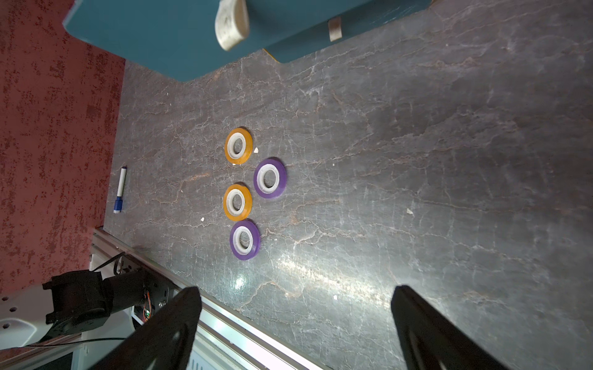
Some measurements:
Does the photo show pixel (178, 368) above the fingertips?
no
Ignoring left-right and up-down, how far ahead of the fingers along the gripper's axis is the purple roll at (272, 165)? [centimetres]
around 21.3 cm
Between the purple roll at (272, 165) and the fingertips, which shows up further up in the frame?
the purple roll at (272, 165)
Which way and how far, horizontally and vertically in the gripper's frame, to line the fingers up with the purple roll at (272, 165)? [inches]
left by 1.2 in, down by 1.0 in
